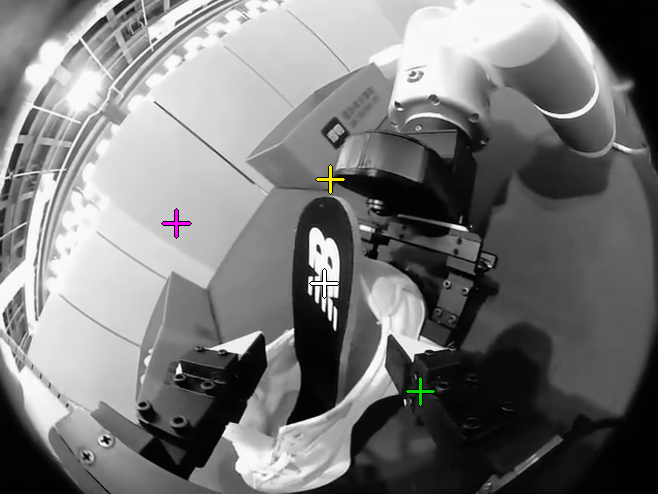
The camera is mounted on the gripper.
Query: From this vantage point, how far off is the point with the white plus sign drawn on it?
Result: 13.0 cm.
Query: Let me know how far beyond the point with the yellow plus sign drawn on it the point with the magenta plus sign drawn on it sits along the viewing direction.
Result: 103.1 cm.
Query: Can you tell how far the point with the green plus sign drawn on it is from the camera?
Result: 6.0 cm.
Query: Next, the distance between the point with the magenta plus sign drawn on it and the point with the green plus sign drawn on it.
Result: 191.2 cm.
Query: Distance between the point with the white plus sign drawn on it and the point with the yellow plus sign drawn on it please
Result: 34.5 cm.
